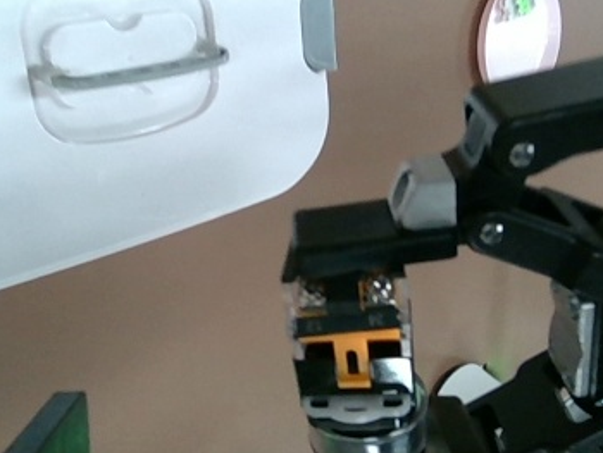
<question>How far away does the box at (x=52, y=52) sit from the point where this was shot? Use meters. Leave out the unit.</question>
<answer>0.364</answer>
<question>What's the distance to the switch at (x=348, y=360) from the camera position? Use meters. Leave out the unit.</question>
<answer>0.161</answer>
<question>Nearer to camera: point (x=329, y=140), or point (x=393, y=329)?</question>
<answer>point (x=393, y=329)</answer>
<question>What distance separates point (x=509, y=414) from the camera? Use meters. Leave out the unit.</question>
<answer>0.194</answer>
